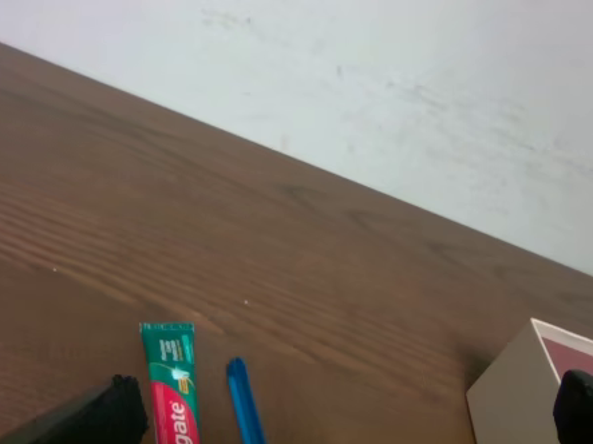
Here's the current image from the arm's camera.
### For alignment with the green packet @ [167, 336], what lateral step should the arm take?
left by 4.4 in

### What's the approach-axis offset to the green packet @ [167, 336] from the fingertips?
6.2 in

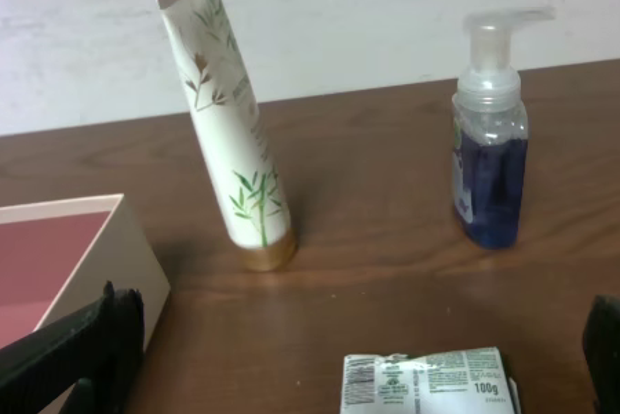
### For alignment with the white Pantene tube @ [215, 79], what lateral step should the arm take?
left by 3.5 in

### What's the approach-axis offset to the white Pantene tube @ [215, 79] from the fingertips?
7.6 in

